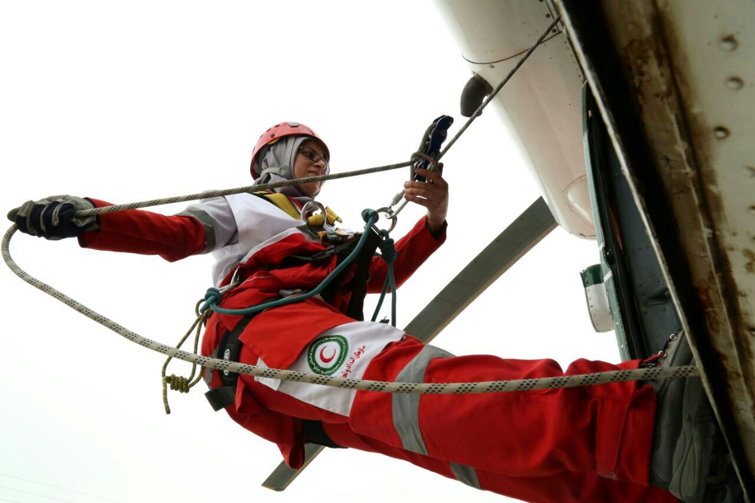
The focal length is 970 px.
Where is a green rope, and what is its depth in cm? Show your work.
Pixel: (245, 312)
Endpoints: (203, 312), (378, 217)
Size in pixels = √((378 - 203)² + (312 - 217)²) = 199 px
True size ≈ 47.3 cm
Depth = focal length × true size / size in pixels = 970 × 47.3 / 199 = 230.6 cm
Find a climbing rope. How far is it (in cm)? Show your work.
Pixel: (240, 190)
Endpoints: (74, 214), (412, 163)
Size in pixels = √((412 - 74)² + (214 - 163)²) = 342 px
True size ≈ 76.8 cm
Depth = focal length × true size / size in pixels = 970 × 76.8 / 342 = 217.8 cm
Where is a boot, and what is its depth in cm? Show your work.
Pixel: (685, 433)
Endpoints: (672, 335), (696, 502)
Size in pixels = √((696 - 672)² + (502 - 335)²) = 169 px
True size ≈ 28.1 cm
Depth = focal length × true size / size in pixels = 970 × 28.1 / 169 = 161.3 cm
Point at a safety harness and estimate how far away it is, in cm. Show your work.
Pixel: (328, 295)
Endpoints: (215, 411), (337, 218)
Size in pixels = √((337 - 215)² + (411 - 218)²) = 228 px
True size ≈ 57.8 cm
Depth = focal length × true size / size in pixels = 970 × 57.8 / 228 = 245.9 cm
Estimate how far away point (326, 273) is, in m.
2.416
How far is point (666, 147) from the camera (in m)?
1.399
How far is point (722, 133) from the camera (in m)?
1.359
